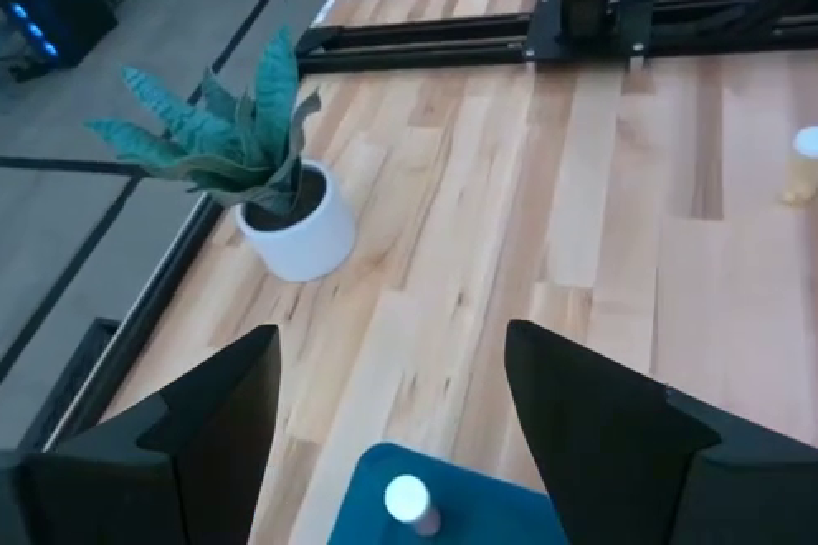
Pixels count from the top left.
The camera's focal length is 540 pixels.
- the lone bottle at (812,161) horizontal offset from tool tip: Right: 33.8cm
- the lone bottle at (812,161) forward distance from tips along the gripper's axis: 29.6cm
